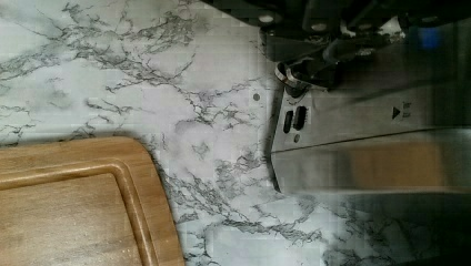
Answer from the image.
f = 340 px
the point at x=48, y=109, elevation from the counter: 0 cm
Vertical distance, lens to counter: 25 cm
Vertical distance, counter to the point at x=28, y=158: 2 cm
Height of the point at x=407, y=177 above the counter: 14 cm
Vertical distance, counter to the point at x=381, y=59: 13 cm
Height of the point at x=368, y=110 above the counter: 12 cm
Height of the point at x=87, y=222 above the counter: 2 cm
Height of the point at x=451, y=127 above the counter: 16 cm
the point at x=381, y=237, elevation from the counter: 0 cm
